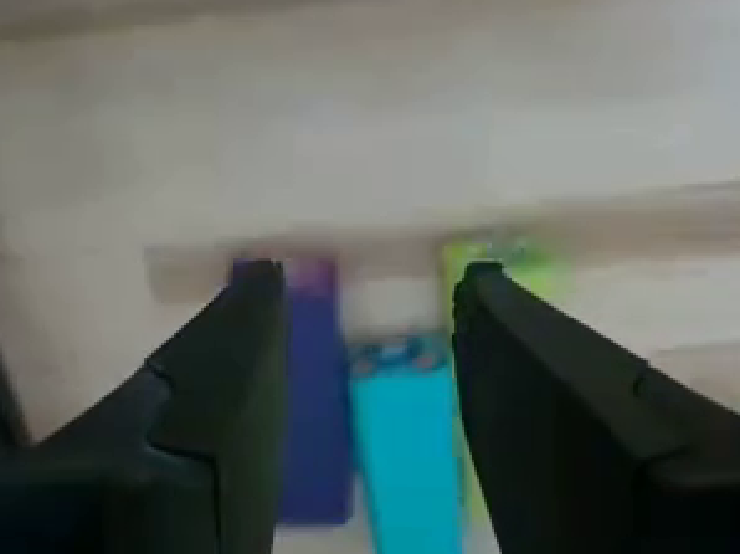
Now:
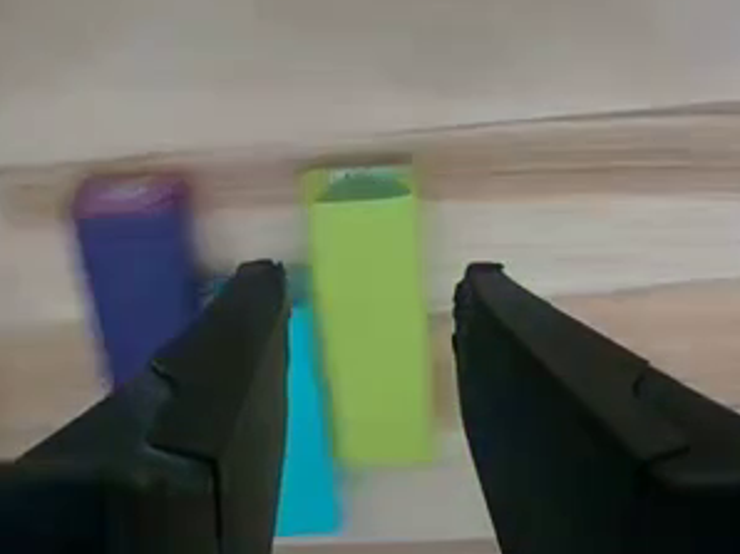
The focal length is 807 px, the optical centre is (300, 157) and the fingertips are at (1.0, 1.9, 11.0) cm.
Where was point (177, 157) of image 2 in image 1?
[325, 235]
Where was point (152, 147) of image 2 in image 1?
[300, 224]
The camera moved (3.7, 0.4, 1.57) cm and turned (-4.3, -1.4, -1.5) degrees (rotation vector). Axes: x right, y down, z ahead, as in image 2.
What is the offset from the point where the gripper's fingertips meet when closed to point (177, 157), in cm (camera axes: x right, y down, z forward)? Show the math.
Match in image 1: (325, 235)
Lens distortion: small
Without the rotation = (325, 235) rotated by (4.3, 1.4, 1.5) degrees = (343, 175)
Shift in x = 343 − 177 = 166 px
Pixels from centre = 343 − 300 = 43 px
Depth = (focal length × move right − pixels from centre × move ahead) / shift = (807 × 3.7 − 43 × 1.57) / 166 = (2985.9 − 67.51) / 166 = 2918.39 / 166 = 17.6 cm
Right of the camera = (x − centre x) × depth / focal length = (177 − 300) × 17.6 / 807 = -2.7 cm
Down from the camera = (y − centre y) × depth / focal length = (157 − 157) × 17.6 / 807 = 0.0 cm
From the fingertips = (right, down, depth) − fingertips = (-2.7, 0.0, 17.6) − (1.0, 1.9, 11.0) = (-3.7, -1.9, 6.6) cm
Between the fingers? no
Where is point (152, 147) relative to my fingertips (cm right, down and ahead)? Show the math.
Match in image 1: (300, 224)
Lens distortion: small
Without the rotation = (300, 224) rotated by (4.3, 1.4, 1.5) degrees = (319, 164)
Shift in x = 319 − 152 = 167 px
Pixels from centre = 319 − 300 = 19 px
Depth = (focal length × move right − pixels from centre × move ahead) / shift = (807 × 3.7 − 19 × 1.57) / 167 = (2985.9 − 29.83) / 167 = 2956.07 / 167 = 17.7 cm
Right of the camera = (x − centre x) × depth / focal length = (152 − 300) × 17.7 / 807 = -3.2 cm
Down from the camera = (y − centre y) × depth / focal length = (147 − 157) × 17.7 / 807 = -0.2 cm
From the fingertips = (right, down, depth) − fingertips = (-3.2, -0.2, 17.7) − (1.0, 1.9, 11.0) = (-4.2, -2.1, 6.7) cm
Between the fingers? no
